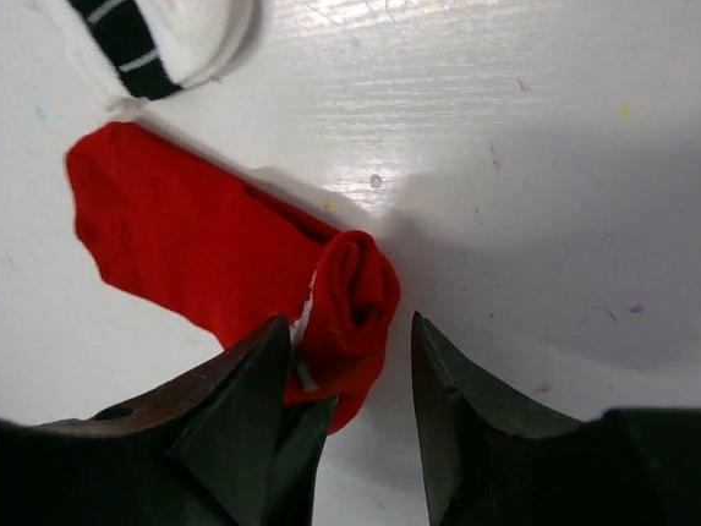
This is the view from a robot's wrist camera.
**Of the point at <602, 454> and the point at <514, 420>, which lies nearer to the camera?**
the point at <602, 454>

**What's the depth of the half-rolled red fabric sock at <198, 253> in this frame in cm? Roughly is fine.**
19 cm

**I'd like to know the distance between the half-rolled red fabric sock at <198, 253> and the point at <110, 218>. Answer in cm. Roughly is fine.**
5 cm

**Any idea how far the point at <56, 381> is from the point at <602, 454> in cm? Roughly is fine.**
40 cm

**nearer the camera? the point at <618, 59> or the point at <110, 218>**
the point at <618, 59>

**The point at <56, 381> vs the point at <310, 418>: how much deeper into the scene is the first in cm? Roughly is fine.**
20 cm

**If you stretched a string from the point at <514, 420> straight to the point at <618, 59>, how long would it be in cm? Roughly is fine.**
8 cm

